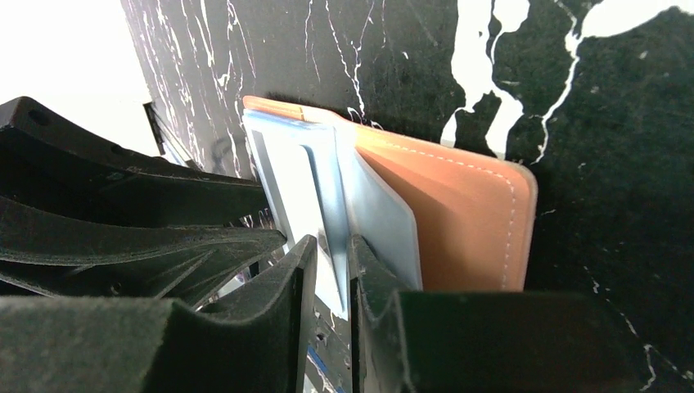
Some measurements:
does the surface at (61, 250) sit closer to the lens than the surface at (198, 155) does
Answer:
Yes
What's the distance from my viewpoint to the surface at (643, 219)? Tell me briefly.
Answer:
The surface at (643, 219) sits about 2.5 in away.
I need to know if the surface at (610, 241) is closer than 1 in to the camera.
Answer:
No
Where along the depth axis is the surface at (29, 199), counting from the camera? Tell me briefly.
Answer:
Close to 5.7 in.
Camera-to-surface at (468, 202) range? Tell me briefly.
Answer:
About 3.4 in from the camera.
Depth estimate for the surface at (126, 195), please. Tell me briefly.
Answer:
Its depth is about 6.9 in.
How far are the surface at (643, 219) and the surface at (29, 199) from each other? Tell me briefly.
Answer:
Just about 8.0 in.
